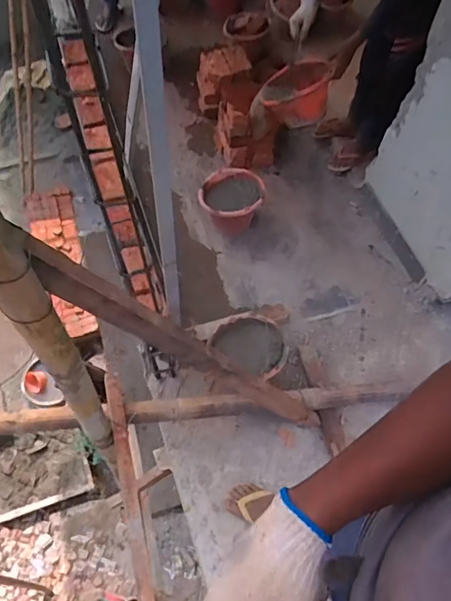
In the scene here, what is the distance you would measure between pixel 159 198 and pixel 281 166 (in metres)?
0.987

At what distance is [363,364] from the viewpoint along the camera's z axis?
1.673m

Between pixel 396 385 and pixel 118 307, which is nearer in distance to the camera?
pixel 118 307

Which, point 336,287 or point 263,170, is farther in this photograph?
point 263,170

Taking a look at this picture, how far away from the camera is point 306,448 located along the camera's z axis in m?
1.485

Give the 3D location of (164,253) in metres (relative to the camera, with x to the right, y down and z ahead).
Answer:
(-0.166, -0.128, 1.332)

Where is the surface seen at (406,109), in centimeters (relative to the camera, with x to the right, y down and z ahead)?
(53.7, -56.7, 151.1)

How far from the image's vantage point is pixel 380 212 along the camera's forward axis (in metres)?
1.814

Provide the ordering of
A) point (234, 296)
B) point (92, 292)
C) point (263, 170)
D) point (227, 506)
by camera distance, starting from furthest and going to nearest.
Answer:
point (263, 170) → point (234, 296) → point (227, 506) → point (92, 292)

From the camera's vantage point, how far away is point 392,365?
1.666m

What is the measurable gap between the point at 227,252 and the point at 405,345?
713mm

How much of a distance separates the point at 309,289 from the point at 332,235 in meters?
0.258

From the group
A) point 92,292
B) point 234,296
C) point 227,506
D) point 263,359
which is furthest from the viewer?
point 234,296

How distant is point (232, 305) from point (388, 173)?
69.4 cm

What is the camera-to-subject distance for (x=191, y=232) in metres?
1.885

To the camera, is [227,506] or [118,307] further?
[227,506]

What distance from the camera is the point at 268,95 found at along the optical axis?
5.695 feet

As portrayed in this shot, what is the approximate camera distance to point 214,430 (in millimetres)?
1498

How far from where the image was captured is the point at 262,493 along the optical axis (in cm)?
138.3

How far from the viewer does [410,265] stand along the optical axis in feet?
5.770

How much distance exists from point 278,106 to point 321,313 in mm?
743

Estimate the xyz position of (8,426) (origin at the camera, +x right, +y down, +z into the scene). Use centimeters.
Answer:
(-58.0, 33.7, 127.7)

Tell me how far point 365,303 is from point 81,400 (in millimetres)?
1098
